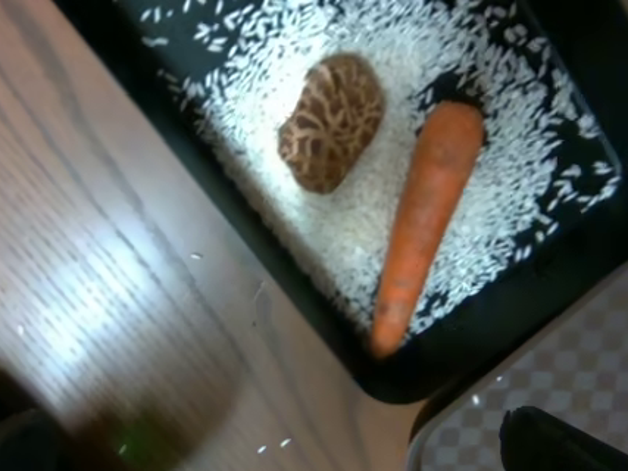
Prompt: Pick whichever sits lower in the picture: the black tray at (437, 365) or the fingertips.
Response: In the picture, the fingertips appear lower than the black tray at (437, 365).

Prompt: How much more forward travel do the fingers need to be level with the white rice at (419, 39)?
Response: Roughly 0.190 m.

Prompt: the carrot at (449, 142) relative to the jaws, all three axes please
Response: 0.078 m to the right, 0.027 m up and 0.151 m forward, relative to the hand.

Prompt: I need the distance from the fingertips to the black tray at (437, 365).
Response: roughly 0.189 m

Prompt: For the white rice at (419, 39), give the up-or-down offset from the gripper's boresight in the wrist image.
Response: Looks like 0.070 m up.

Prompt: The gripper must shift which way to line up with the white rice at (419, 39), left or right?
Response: Right for the white rice at (419, 39).

